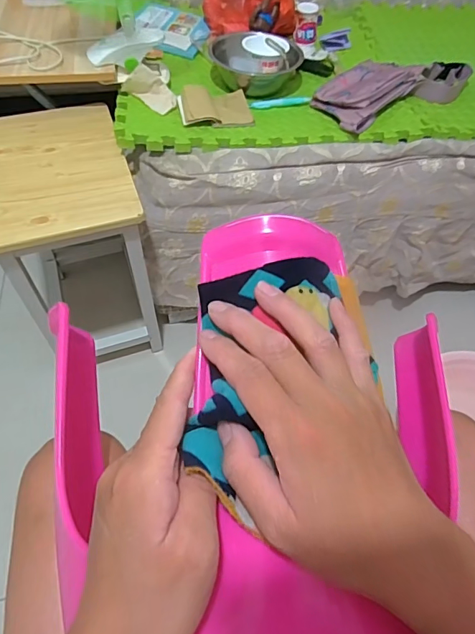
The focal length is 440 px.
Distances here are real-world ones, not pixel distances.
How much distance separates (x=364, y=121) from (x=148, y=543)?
0.800 m

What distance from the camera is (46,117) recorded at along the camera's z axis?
83.6cm

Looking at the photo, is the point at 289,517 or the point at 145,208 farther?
the point at 145,208

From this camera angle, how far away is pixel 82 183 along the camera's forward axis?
72.4 cm

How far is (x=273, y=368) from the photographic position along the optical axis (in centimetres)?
22.2

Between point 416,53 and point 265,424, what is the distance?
3.853 feet

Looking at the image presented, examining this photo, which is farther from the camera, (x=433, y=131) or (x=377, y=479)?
(x=433, y=131)

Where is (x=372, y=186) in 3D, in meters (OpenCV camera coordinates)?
(0.256, -0.249, 0.822)

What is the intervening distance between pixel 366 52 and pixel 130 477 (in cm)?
116.4

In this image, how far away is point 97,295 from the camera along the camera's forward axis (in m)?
1.213

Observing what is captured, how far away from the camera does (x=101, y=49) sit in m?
0.788

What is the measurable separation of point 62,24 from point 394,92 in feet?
2.280

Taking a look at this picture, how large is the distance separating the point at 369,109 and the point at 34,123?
63.1cm

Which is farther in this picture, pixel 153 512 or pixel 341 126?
pixel 341 126

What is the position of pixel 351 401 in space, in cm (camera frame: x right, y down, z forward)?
(5.6, 4.1, 21.9)

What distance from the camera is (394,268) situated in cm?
100.7

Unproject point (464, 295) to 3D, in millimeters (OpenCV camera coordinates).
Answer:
(606, -58, 1164)

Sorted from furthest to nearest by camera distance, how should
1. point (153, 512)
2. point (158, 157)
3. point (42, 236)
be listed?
point (158, 157) → point (42, 236) → point (153, 512)

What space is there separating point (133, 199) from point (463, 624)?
654 millimetres

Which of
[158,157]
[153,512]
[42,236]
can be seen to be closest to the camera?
[153,512]

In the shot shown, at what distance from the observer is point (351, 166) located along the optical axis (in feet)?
2.608

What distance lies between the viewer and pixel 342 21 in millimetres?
1144

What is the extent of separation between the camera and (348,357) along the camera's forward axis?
0.251 metres
